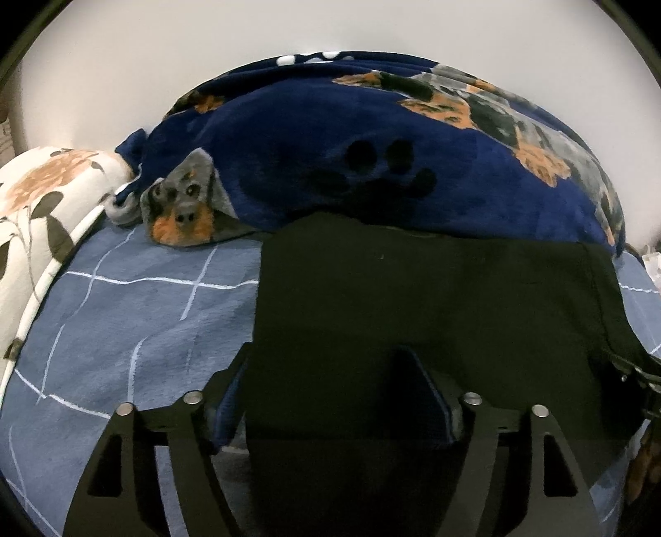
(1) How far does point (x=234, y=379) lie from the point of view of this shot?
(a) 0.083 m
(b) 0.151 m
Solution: a
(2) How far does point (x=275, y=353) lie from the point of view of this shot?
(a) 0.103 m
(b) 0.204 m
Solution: a
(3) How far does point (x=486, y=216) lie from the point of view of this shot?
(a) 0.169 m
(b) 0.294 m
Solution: a
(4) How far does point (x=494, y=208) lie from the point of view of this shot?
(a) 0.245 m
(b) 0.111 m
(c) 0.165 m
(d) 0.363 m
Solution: c
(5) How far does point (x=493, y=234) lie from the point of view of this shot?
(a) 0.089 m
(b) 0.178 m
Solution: b
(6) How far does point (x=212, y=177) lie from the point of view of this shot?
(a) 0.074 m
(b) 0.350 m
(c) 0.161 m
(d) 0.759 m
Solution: c
